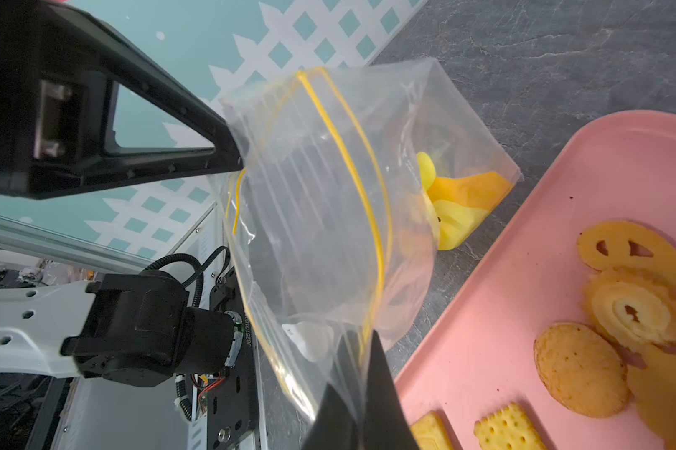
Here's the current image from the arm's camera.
Question: Robot, how far forward along the approach axis is the pink tray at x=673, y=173 from your fingertips?
a. 9.7 cm
b. 17.4 cm
c. 5.4 cm
d. 3.0 cm
Answer: a

Question: what correction lines the end effector up with the pink tray? horizontal and vertical
a. 18.9 cm right and 2.2 cm down
b. 18.9 cm left and 2.2 cm up
c. 18.9 cm right and 2.2 cm up
d. 18.9 cm left and 2.2 cm down
Answer: c

